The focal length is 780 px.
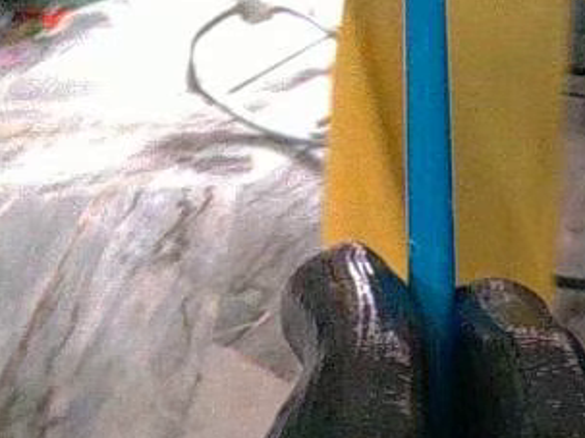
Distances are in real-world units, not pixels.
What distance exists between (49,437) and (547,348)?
3.534 feet

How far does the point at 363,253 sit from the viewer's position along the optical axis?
91 mm

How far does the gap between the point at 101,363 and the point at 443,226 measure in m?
1.118

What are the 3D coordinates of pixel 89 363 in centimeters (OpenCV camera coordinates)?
(-29.3, 21.2, 115.9)

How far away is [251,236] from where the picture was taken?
4.477 ft

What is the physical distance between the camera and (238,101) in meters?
1.773

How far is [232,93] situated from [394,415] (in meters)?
1.763

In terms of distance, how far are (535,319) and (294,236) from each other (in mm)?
1269

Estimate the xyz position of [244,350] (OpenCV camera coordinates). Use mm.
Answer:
(-70, 192, 1141)

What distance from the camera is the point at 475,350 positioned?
7.7cm

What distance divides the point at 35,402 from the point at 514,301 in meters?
1.118

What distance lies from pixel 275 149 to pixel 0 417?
2.430 ft

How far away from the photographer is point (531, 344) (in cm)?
7.4

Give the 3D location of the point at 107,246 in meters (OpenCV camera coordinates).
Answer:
(-0.318, 0.050, 1.393)

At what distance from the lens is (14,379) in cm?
115.2

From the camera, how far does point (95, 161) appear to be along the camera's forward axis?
1.637 meters

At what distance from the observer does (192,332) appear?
118.5cm

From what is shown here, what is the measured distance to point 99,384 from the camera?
1.119 m

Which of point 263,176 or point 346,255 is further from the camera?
point 263,176
